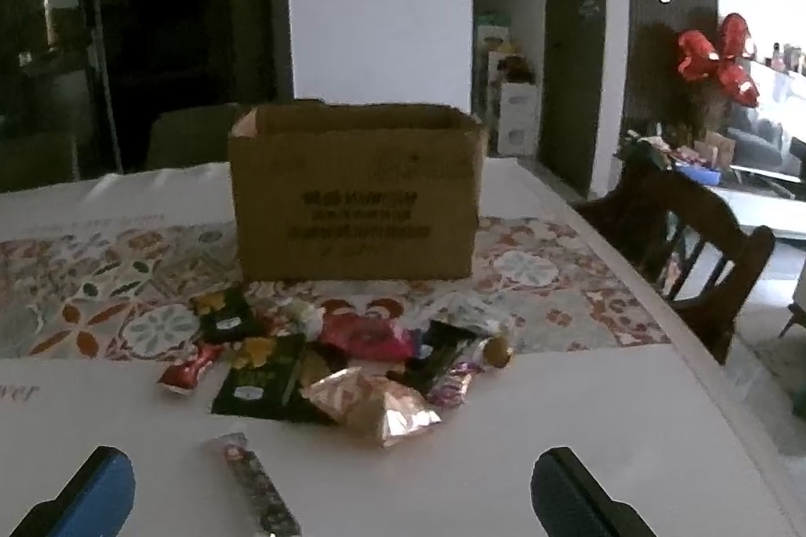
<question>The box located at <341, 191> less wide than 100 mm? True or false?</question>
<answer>false</answer>
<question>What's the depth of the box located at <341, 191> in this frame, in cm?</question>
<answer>approx. 42.9 cm</answer>
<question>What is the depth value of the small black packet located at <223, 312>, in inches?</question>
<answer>approx. 16.5 in</answer>
